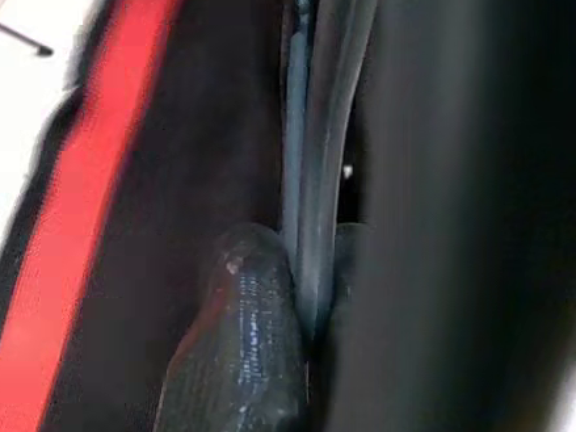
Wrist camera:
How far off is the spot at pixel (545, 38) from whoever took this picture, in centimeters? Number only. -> 7.3
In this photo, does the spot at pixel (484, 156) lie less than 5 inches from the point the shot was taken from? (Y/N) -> Y
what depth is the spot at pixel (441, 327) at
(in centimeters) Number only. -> 7.5
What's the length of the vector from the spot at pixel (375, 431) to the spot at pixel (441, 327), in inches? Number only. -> 0.8
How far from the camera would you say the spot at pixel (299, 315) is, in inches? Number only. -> 3.2
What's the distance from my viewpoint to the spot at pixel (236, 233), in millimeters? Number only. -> 90
